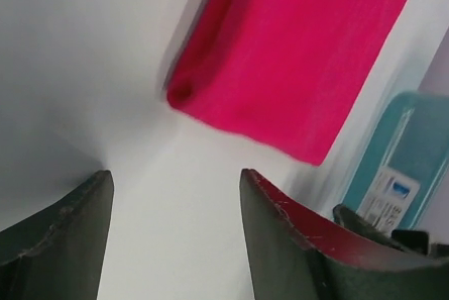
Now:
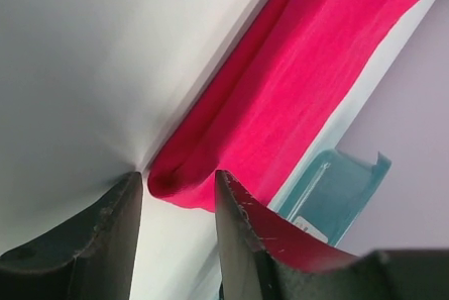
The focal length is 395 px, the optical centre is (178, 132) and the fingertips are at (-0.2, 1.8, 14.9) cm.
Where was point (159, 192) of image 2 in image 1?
[178, 103]
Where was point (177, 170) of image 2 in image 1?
[190, 81]
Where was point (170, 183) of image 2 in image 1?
[187, 93]
